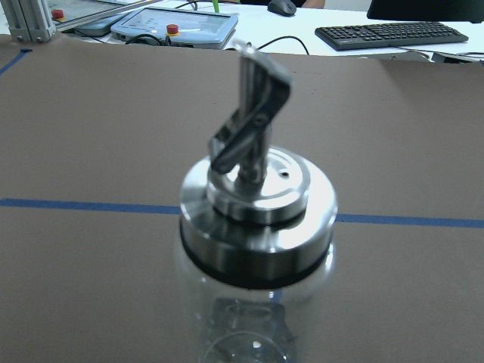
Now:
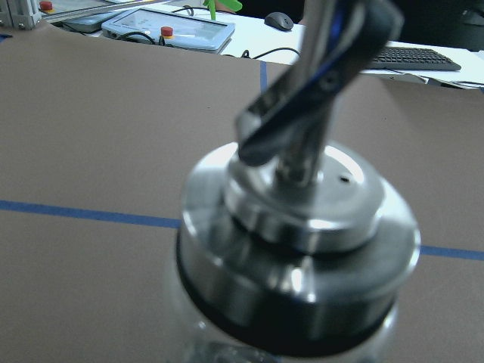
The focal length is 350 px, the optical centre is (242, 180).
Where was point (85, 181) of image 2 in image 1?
[109, 178]
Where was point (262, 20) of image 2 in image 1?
[265, 7]
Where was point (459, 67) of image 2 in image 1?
[466, 38]
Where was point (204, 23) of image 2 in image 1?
[208, 17]
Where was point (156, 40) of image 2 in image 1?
[163, 39]
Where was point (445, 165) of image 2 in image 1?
[440, 141]
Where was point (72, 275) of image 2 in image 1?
[106, 258]
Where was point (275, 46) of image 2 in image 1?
[277, 35]
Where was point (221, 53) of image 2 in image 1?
[226, 46]
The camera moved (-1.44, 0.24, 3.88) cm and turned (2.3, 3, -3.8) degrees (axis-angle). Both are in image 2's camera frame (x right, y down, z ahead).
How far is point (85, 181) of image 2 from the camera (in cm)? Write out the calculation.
Match in image 1: (109, 178)
Lens distortion: small
With the camera's turn undone = (109, 178) rotated by (-2.3, -3, 3.8) degrees = (88, 183)
Parallax in x = 88 - 85 = 3 px, too small to triangulate
Depth by eye ≈ 31.2 cm
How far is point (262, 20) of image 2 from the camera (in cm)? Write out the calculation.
Match in image 1: (265, 7)
Lens distortion: small
With the camera's turn undone = (265, 7) rotated by (-2.3, -3, 3.8) degrees = (257, 26)
Parallax in y = 26 - 20 = 6 px, too small to triangulate
Depth by eye ≈ 118.1 cm
